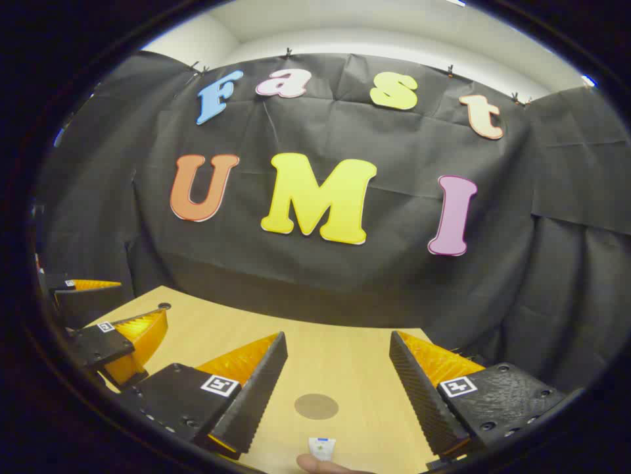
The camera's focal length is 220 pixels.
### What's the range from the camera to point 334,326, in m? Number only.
0.698

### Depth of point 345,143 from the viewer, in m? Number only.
0.654

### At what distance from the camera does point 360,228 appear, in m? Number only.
0.657

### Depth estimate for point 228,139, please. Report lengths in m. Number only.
0.690

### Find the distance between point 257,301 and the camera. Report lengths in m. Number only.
0.721

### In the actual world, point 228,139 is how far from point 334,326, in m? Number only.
0.888

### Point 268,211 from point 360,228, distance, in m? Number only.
0.312

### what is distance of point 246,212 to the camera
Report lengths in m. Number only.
0.701

